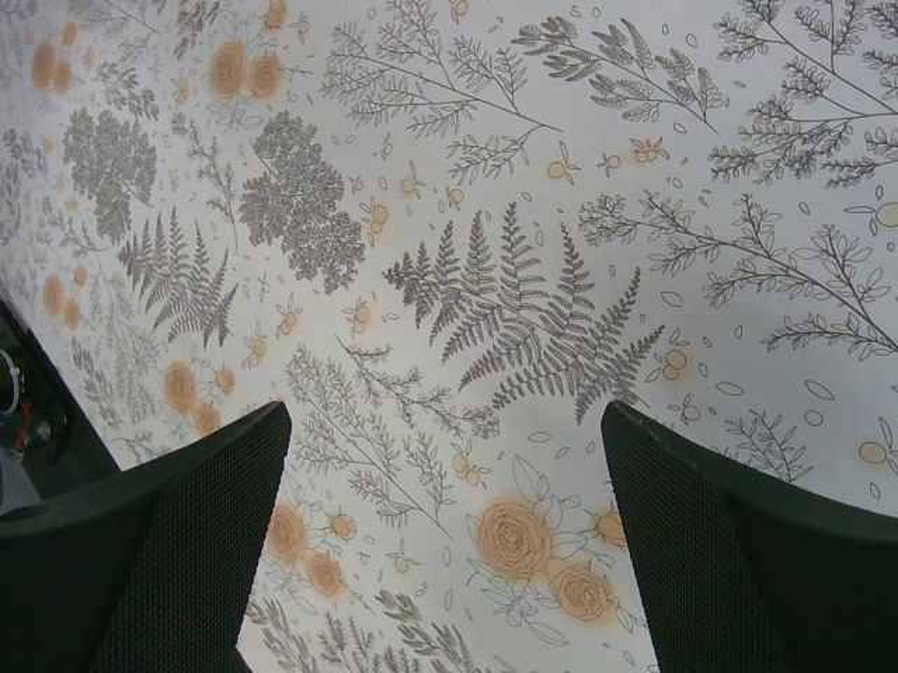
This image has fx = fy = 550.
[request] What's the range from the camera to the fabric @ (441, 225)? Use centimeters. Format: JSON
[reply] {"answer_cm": 30.2}
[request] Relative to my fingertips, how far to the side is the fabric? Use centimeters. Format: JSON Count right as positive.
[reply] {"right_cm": -0.4}
